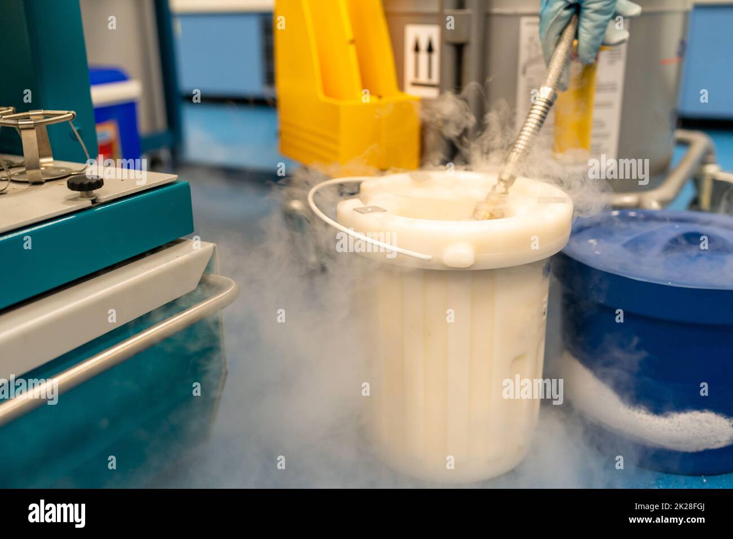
Which would measure longer end to end, the white plastic cryogenic container at x=452, y=317 or the container lid at x=451, y=221?
the white plastic cryogenic container
The metal hose nozzle at x=531, y=120 is how far from the container lid at x=451, y=221 (centimeters)? No need to be exact. Say it as you would aloud.
seventeen centimetres
